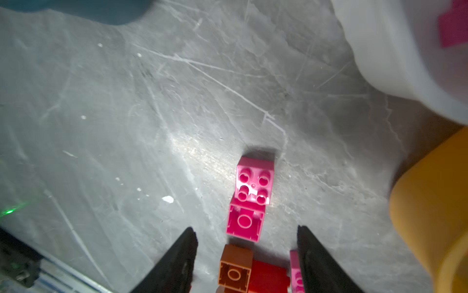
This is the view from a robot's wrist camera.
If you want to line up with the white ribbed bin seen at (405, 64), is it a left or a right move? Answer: right
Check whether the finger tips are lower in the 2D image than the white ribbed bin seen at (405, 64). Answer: yes
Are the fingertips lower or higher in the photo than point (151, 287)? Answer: higher
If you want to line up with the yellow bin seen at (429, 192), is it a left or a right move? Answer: right
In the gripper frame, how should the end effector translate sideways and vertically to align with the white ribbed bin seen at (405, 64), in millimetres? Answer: 62 to the right and 85 up
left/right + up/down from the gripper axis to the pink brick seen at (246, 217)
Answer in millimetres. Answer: 1 to the right and 39 down
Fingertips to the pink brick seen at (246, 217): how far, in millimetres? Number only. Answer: 61
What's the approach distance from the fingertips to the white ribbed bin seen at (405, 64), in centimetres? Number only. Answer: 1.1
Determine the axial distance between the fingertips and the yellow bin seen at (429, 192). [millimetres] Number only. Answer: 19
